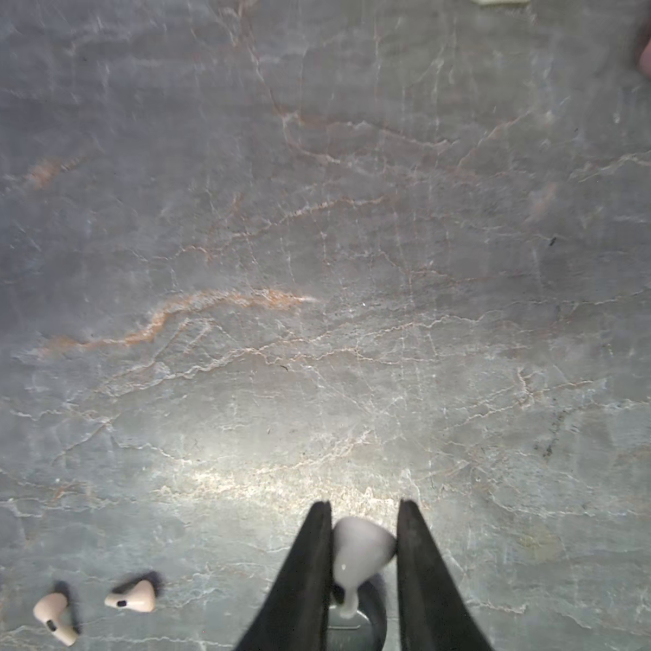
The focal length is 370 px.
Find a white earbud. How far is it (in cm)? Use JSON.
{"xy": [138, 600], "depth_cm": 21.8}
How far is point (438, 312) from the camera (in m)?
0.22
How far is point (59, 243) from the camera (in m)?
0.23
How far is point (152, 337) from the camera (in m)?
0.23
